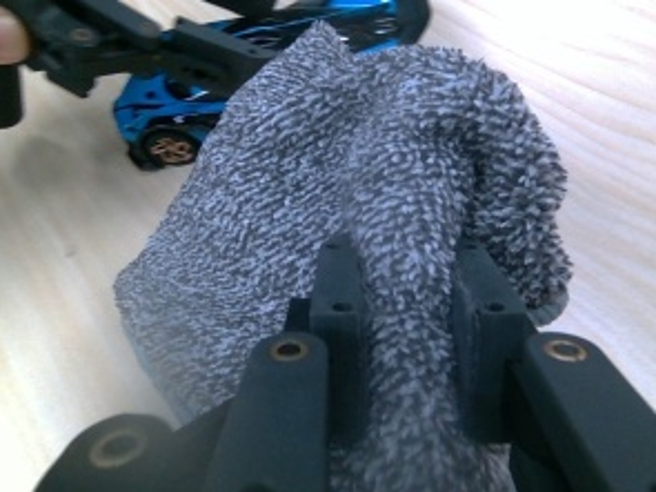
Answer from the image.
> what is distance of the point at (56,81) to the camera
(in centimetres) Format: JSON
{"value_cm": 16.9}
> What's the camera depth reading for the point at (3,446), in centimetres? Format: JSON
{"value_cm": 18.5}
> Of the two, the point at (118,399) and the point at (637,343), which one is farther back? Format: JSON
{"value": "point at (118,399)"}
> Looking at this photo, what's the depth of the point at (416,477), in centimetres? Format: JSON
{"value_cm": 7.0}
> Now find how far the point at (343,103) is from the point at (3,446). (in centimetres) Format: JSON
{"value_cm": 18.2}
